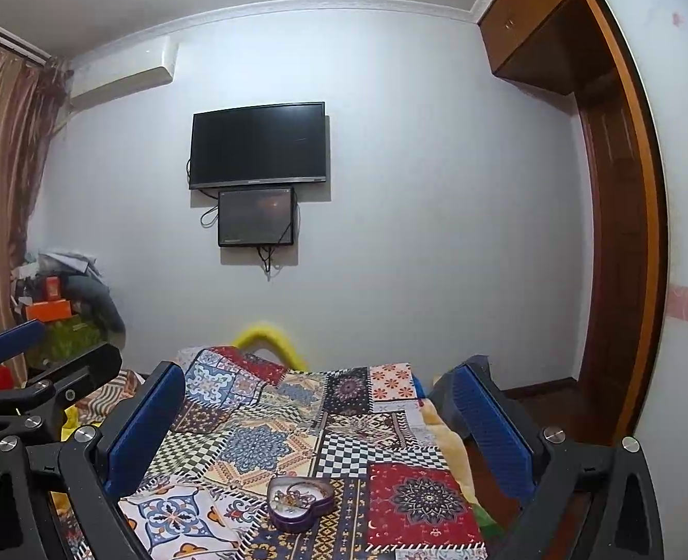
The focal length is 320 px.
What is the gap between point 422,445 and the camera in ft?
1.983

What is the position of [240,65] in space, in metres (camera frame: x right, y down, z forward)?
(-0.574, -1.252, 1.485)

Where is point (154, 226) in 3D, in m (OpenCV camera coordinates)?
(-1.065, -0.304, 1.561)

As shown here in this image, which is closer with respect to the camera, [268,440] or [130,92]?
[268,440]

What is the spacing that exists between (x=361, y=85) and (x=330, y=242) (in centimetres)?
89.9

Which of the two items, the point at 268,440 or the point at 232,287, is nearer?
the point at 268,440

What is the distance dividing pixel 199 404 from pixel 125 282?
1313 mm

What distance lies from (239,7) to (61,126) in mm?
1540

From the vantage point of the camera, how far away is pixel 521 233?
1.653 meters

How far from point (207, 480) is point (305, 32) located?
6.861ft

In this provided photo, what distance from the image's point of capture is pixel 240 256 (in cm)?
160.3

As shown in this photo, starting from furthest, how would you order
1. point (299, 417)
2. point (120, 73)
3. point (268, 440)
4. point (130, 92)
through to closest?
1. point (130, 92)
2. point (120, 73)
3. point (299, 417)
4. point (268, 440)

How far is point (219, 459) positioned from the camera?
465 millimetres

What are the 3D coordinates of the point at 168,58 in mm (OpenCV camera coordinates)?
(-1026, -1353, 1371)

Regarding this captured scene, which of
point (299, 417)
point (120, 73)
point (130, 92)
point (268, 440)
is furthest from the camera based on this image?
point (130, 92)

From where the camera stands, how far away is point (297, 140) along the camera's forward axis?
148.3 cm

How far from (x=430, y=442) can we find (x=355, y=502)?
0.279 m

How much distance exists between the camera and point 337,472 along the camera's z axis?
46.8 centimetres

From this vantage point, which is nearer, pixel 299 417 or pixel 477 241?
pixel 299 417

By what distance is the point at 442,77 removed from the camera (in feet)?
5.055

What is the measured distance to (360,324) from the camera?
1.665 m

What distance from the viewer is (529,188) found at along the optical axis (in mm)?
1627

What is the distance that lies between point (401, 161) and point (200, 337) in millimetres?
1453
